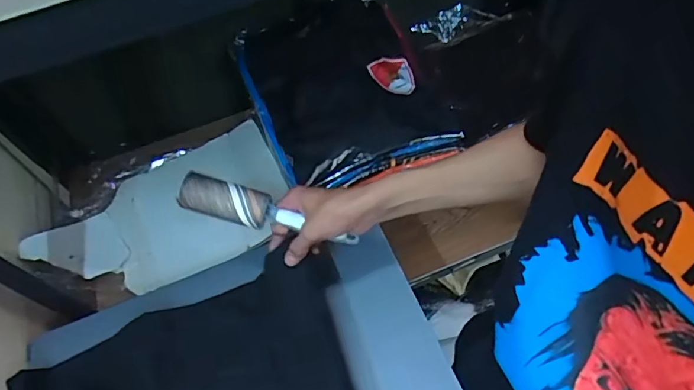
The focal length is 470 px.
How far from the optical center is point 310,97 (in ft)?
2.435

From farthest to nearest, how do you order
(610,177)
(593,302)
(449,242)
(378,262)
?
(449,242), (378,262), (593,302), (610,177)

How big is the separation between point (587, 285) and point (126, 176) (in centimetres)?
77.0

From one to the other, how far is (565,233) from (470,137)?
0.423m

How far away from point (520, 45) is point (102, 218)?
0.799 m

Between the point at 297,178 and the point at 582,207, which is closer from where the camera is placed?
the point at 582,207

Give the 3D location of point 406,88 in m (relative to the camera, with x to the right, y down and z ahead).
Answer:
(0.094, -0.169, 0.749)

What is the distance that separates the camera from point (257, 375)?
56.3cm

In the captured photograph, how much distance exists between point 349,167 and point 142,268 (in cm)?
36.1

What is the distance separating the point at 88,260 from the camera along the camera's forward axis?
28.57 inches

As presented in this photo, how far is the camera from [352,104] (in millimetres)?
719

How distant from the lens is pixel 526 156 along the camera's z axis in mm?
507

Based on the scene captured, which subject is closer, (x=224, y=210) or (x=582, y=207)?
(x=582, y=207)

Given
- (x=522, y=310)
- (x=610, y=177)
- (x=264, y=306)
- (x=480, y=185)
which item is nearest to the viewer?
(x=610, y=177)

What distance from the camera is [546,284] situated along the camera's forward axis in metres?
0.371

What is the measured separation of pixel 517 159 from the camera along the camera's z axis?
50.9 centimetres

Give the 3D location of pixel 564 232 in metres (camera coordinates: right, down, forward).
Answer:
(0.161, 0.028, 0.350)

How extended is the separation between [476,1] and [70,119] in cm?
77.0

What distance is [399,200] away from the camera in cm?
53.5

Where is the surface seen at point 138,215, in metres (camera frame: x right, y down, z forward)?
(-0.351, 0.035, 0.797)

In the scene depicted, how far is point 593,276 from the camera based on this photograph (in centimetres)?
34.5

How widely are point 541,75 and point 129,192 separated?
74.8cm

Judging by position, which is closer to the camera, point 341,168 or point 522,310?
point 522,310
